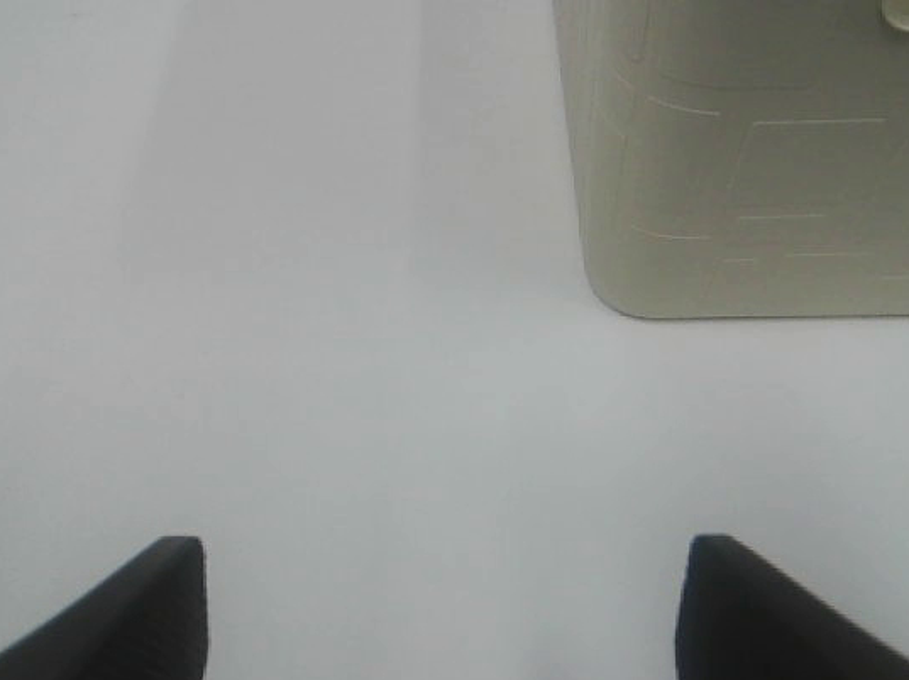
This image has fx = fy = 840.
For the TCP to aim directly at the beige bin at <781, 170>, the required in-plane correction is 131 mm right and 31 mm up.
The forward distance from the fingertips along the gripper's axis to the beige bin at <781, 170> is 222 mm.
